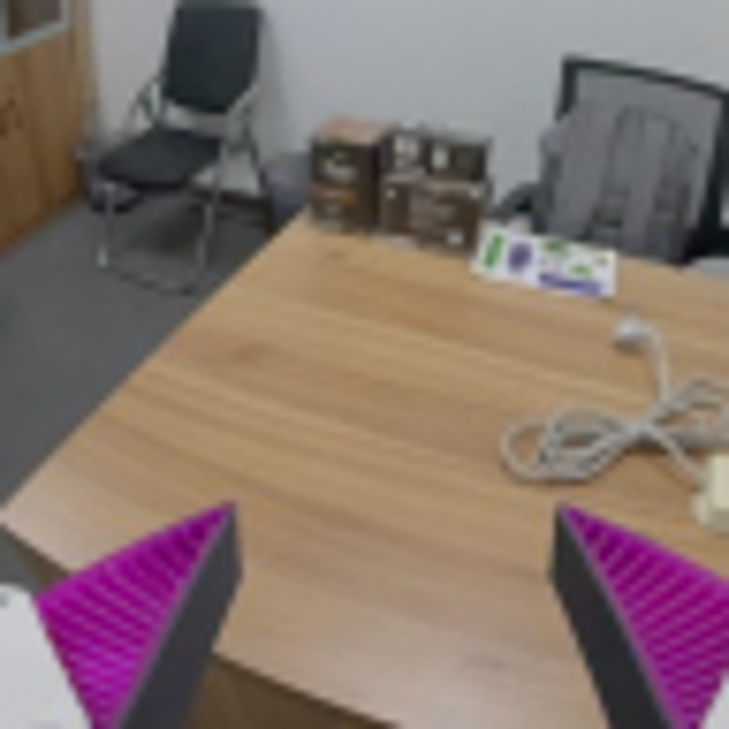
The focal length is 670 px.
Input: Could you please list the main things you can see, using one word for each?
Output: table, chairs, boxes, card, cable, backpack, wall, floor, gripper
Input: Can you tell if the wooden table located at (391,444) is more than 1 m away from the camera? Return JSON.
Output: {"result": false}
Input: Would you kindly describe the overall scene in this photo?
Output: The photo shows a room with a light wood-grain work surface, a grey floor and a pale wall. Some dark brown boxes, a printed white card and a coiled cable rest on the surface, with chairs standing beyond it. Two gripper fingers with magenta ridged faces reach in from the bottom of the view.
Input: Which one is more in the foreground, pixel (292,163) or the black office chair located at (656,155)? Return JSON.
Output: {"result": "black office chair located at (656,155)"}
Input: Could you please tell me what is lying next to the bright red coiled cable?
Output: The coiled cable is actually whitish-grey rather than red, and a cream-coloured block lies next to it.
Input: What depth does the camera see pixel (413,504) at? I need it in meters. Return JSON.
Output: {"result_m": 0.593}
